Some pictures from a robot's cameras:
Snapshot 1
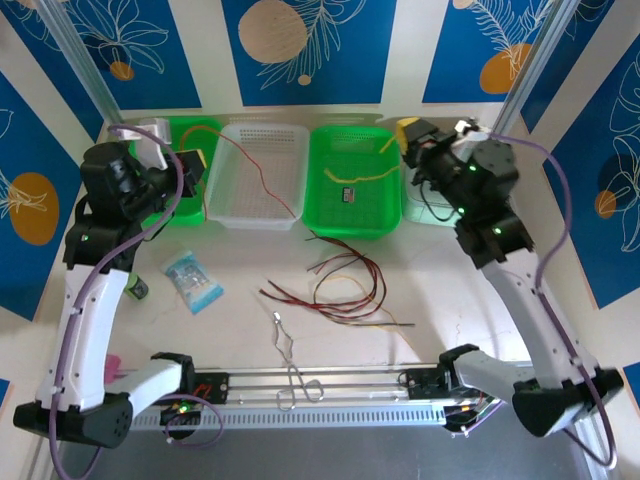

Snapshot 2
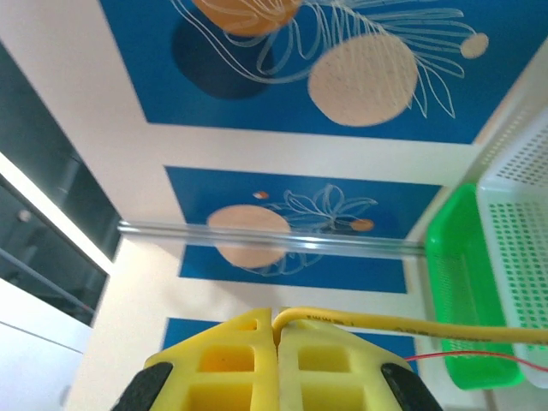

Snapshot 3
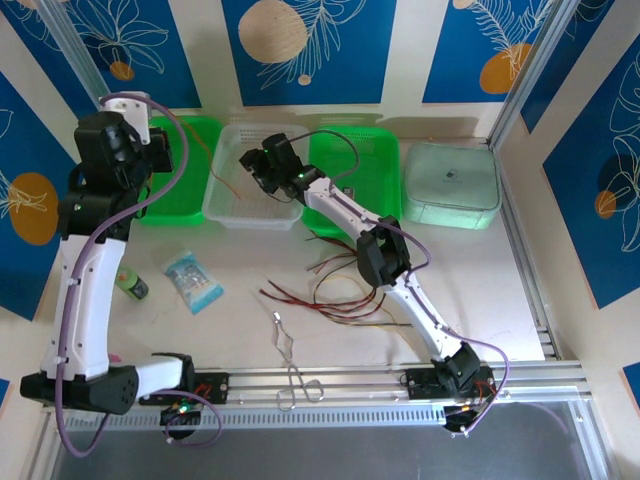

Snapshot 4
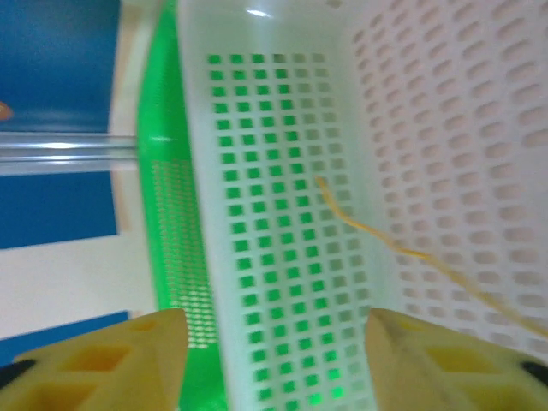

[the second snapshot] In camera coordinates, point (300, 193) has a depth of 79.7 cm.
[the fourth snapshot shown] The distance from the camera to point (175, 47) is 29.3 cm.
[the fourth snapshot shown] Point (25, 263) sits 43.2 cm from the camera.
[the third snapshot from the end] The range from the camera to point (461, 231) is 81.1 cm.
